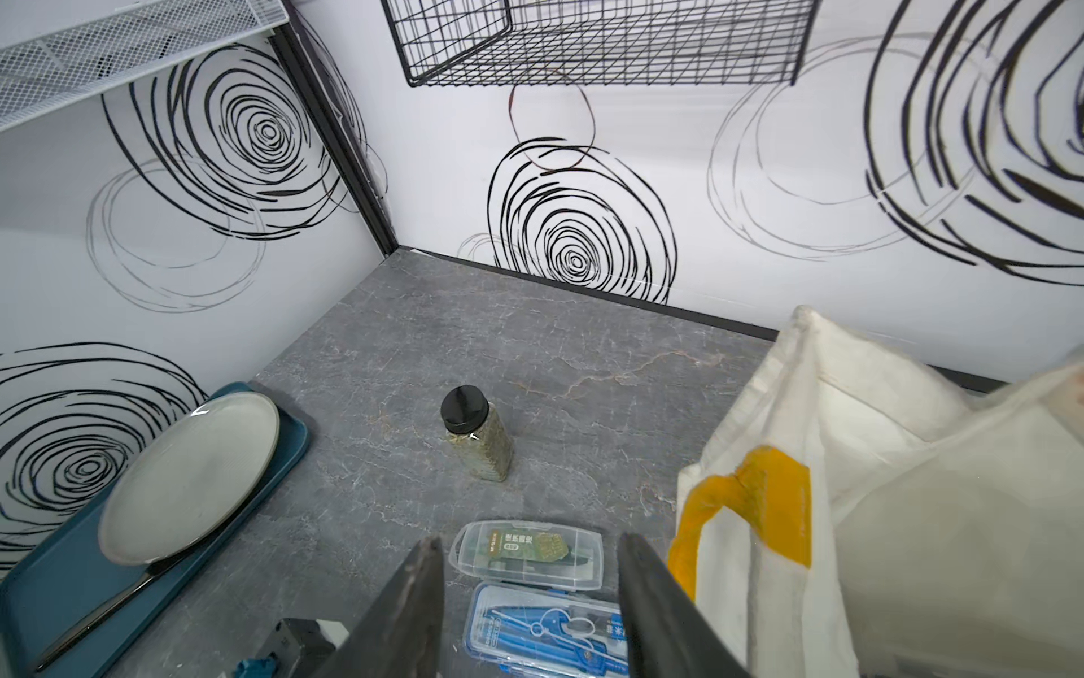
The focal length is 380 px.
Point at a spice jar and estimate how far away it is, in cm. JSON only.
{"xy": [480, 439], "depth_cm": 34.5}
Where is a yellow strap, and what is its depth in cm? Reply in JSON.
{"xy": [765, 490], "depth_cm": 15.4}
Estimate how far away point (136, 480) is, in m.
0.46
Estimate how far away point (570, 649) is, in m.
0.29
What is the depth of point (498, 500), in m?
0.39
